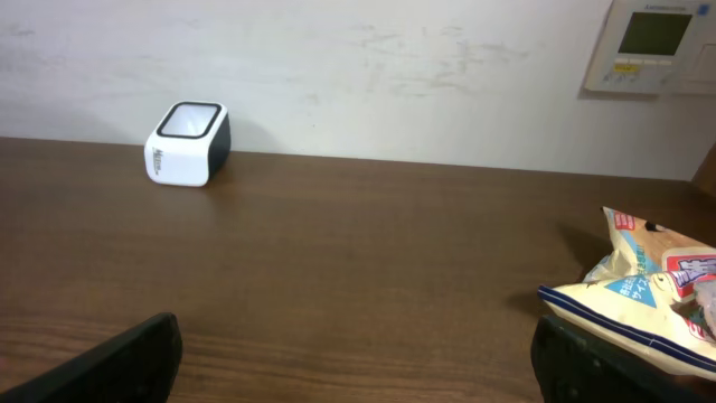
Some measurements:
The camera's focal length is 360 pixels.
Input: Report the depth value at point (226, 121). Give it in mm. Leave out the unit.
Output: 563
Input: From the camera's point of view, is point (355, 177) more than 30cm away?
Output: yes
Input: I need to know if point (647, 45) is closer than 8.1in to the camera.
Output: no
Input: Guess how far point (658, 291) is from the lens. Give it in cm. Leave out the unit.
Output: 27.7
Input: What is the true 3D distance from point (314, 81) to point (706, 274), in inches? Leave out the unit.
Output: 20.2
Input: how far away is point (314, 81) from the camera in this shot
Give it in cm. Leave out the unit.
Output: 57.4
